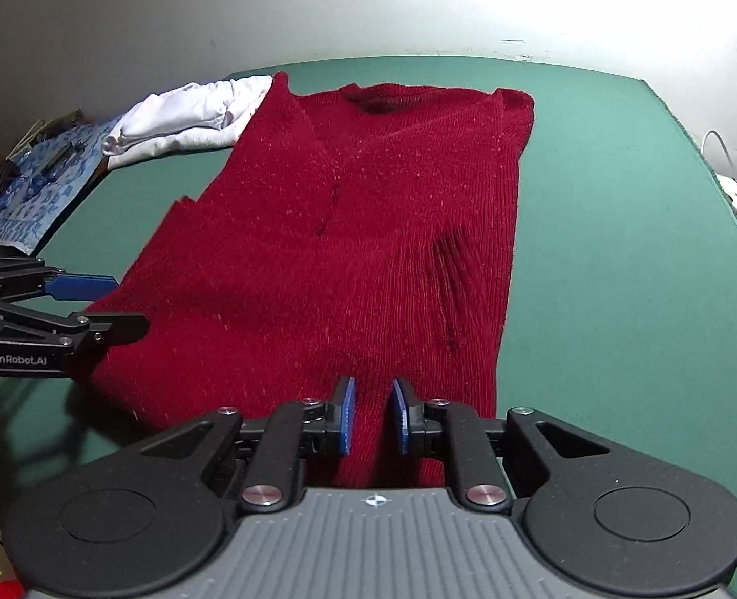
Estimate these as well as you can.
**Question:** Tell me how far into the scene the spot at pixel 151,90 sits, measured from the camera. (Unit: centimetres)
**Answer:** 70.5 centimeters from the camera.

**Question:** The spot at pixel 248,384 — depth? (Unit: centimetres)
**Answer:** It's 16.3 centimeters away.

**Question:** Estimate, in the real 3D scene, the distance from the spot at pixel 151,90 to the spot at pixel 188,103. (Unit: centimetres)
**Answer:** Somewhere around 46.3 centimeters.

**Question:** What's the camera's distance to the spot at pixel 174,87? (Unit: centimetres)
**Answer:** Close to 69.0 centimeters.

**Question:** By what amount is the spot at pixel 188,103 deeper than the spot at pixel 267,477? (Unit: centimetres)
**Answer:** 36.0 centimeters more distance.

**Question:** Would you say the spot at pixel 275,449 or the spot at pixel 216,35 is farther from the camera?
**Answer:** The spot at pixel 216,35.

